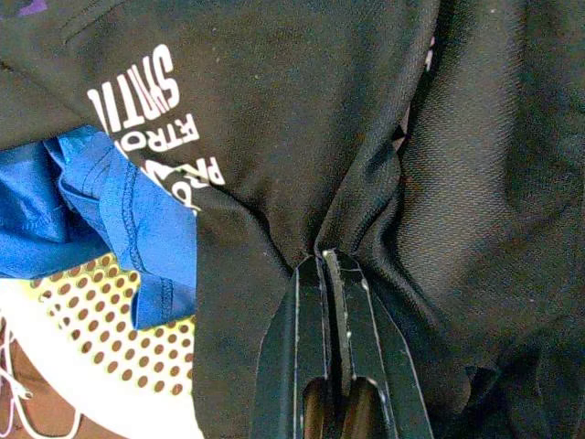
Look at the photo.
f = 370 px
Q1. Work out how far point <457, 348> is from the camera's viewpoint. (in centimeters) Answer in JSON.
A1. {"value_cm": 9.6}

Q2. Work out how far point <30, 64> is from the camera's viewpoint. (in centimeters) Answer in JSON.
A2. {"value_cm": 13.1}

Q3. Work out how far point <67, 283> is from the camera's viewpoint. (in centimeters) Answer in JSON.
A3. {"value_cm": 23.0}

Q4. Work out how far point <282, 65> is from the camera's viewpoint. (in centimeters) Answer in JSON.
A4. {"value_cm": 9.7}

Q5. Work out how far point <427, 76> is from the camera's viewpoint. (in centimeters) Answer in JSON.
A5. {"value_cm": 8.8}

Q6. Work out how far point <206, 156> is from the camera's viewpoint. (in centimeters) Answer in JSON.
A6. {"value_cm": 11.8}

